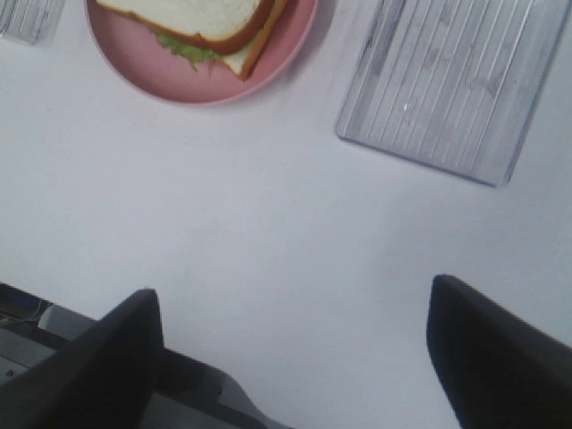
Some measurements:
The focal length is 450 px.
Query: Depth reading at point 547,96?
1. 31.3 inches 2. 3.0 inches 3. 14.3 inches 4. 6.6 inches
Result: 3.
Query: Point 96,29 is less than 6.5 inches from camera, true?
1. No 2. Yes
Result: 1.
Query: What depth would a depth sensor at the camera report for point 409,403?
1. 7.3 inches 2. 14.8 inches
Result: 2.
Query: Give me the depth of point 385,120.
1. 10.0 inches 2. 15.0 inches 3. 6.7 inches 4. 4.5 inches
Result: 2.
